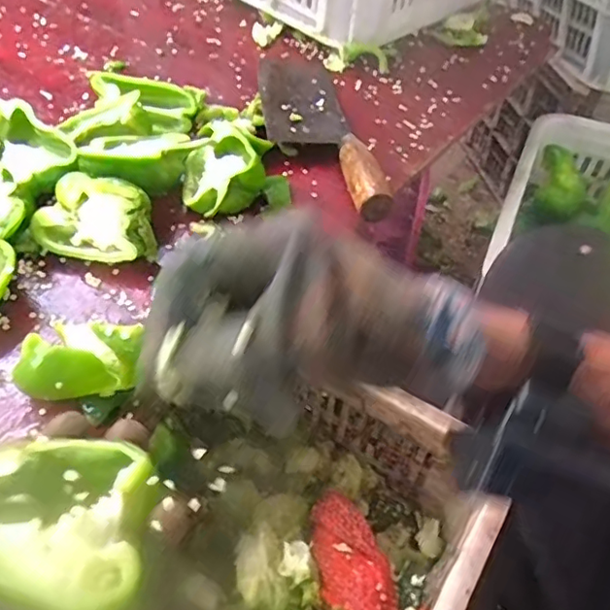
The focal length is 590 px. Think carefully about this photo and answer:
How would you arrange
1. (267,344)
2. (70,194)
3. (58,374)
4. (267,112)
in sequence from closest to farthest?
(267,344) → (58,374) → (70,194) → (267,112)

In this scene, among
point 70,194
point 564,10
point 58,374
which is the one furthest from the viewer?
point 564,10

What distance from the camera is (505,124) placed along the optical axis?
946 mm

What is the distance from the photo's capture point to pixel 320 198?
508mm

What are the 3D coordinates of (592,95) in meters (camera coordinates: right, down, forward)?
(0.372, -0.272, 0.761)

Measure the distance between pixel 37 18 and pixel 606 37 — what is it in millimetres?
668

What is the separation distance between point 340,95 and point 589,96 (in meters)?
0.383

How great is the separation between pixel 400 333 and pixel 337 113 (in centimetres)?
38.2

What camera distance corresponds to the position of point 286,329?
21.3 centimetres

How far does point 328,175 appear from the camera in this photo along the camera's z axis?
20.48 inches

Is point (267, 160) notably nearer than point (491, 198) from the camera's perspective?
Yes

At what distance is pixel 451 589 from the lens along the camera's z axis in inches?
14.96

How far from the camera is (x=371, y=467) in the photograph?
55.8 cm

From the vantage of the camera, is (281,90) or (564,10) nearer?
(281,90)

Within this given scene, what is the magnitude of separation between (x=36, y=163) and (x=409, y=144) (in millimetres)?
331

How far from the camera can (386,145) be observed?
560 millimetres

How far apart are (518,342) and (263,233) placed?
117 mm

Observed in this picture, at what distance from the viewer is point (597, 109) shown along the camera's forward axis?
0.790 m

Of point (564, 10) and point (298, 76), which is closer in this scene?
point (298, 76)

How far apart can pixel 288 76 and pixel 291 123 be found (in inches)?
3.83

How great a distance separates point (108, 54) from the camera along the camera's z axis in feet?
2.057

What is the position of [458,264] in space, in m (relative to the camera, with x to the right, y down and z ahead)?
(0.252, -0.066, 0.959)

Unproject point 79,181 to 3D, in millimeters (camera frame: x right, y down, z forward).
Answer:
(-170, -93, 442)
